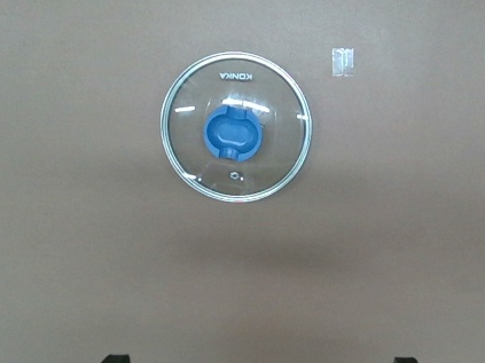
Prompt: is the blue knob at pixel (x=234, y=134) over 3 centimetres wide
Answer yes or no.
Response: Yes

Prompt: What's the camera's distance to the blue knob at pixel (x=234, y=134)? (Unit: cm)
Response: 46.7 centimetres

